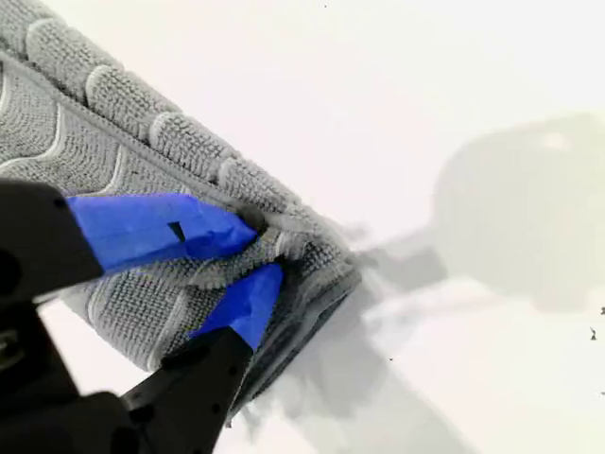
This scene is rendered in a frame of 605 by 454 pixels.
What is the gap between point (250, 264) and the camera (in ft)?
0.437

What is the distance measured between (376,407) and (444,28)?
5.36 inches

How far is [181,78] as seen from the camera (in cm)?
13.8

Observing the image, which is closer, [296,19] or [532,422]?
[296,19]

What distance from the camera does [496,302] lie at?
0.139m

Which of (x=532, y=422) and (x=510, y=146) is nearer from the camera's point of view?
(x=510, y=146)

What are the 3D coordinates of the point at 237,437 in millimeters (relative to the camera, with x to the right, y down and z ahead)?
(-31, 95, 194)

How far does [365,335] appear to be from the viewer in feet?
0.514

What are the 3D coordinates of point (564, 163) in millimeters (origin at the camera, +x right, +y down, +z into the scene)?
(71, -17, 117)

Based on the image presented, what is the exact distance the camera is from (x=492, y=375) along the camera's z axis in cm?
15.1

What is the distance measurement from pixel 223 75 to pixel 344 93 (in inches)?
1.53

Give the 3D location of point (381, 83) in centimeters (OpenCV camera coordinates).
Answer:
(2.1, -4.1, 12.2)

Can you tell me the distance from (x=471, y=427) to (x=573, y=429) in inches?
1.34

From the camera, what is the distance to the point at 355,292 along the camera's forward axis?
0.494 feet

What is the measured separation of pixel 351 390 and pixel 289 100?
0.366 ft

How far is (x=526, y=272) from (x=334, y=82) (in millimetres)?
83

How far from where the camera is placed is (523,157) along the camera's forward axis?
11.9 centimetres

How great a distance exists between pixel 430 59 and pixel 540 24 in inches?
1.05

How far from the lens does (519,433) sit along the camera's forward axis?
0.515 ft

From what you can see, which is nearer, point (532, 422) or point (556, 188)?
point (556, 188)

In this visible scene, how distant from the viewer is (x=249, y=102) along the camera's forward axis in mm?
135
